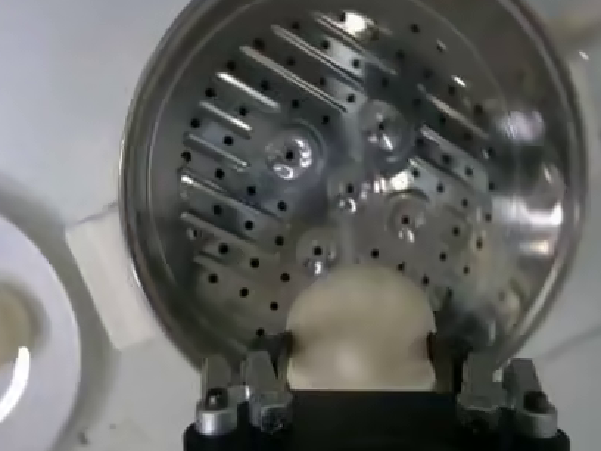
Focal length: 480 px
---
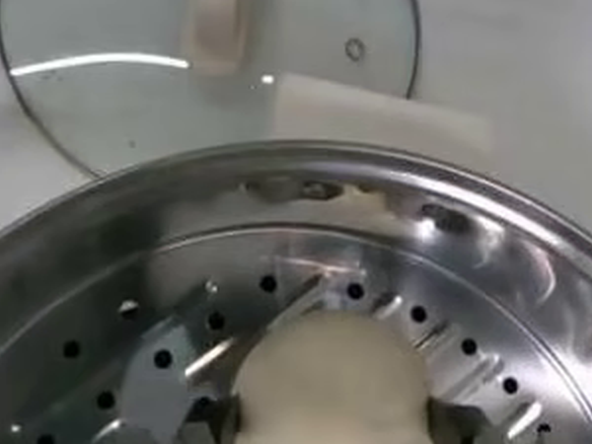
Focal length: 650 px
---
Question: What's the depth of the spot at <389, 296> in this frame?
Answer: 0.256 m

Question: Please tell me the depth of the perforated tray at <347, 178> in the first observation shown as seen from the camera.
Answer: 0.353 m

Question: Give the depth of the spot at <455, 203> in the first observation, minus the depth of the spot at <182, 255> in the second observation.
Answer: 0.125 m

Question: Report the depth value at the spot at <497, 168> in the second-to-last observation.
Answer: 0.367 m

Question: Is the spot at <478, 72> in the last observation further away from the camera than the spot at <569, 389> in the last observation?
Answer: Yes

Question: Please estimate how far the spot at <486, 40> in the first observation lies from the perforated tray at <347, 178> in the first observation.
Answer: 0.140 m

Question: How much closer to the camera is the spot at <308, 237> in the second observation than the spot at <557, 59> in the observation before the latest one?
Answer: 0.045 m

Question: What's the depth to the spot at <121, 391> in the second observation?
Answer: 0.235 m

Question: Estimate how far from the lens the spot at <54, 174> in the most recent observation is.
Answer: 0.401 m

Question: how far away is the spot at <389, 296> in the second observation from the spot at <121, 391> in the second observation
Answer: 0.109 m

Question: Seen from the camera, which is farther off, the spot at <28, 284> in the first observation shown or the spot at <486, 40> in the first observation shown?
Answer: The spot at <28, 284> in the first observation shown

